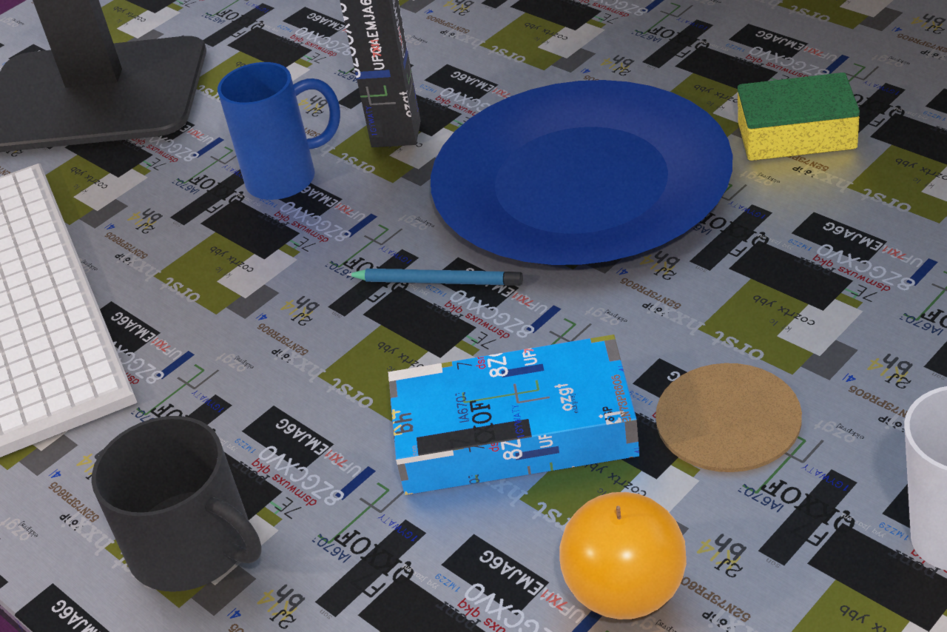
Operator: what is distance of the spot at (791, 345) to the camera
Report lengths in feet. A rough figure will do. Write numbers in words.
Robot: Four feet.
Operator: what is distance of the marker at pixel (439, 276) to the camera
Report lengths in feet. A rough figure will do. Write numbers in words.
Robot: Four feet.
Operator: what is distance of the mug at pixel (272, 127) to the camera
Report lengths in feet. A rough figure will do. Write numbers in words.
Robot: Four feet.
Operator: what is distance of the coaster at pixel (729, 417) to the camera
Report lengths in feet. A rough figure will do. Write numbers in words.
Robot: Three feet.
